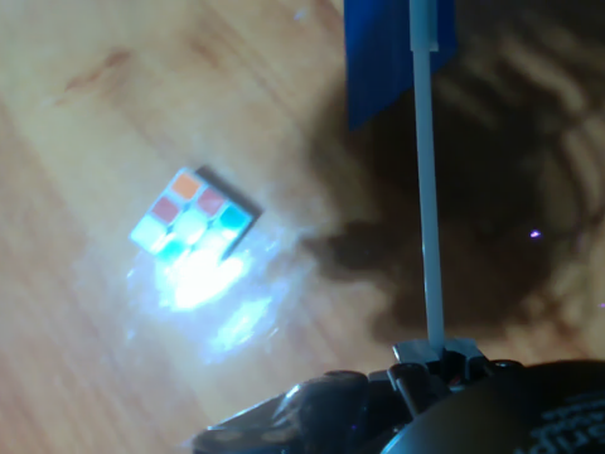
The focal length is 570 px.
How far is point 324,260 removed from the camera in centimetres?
43.1

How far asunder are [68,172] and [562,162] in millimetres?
372

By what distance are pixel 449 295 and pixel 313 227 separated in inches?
4.65

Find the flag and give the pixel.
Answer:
[381,57]

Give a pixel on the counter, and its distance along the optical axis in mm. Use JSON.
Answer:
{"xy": [39, 177], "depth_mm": 422}

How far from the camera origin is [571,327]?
0.440 metres

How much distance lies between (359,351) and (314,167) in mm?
144

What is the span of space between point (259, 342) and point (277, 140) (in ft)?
0.497

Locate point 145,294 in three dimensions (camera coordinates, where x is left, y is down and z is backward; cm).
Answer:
(11.4, 4.9, -42.6)

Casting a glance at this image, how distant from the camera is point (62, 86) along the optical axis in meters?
0.422

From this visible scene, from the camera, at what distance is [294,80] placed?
16.85 inches

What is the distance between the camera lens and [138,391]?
0.426 m

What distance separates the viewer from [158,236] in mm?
370

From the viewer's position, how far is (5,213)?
16.59 inches

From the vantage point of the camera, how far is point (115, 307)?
425 millimetres

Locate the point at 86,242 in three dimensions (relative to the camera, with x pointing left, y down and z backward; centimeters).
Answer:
(15.5, 1.1, -42.4)
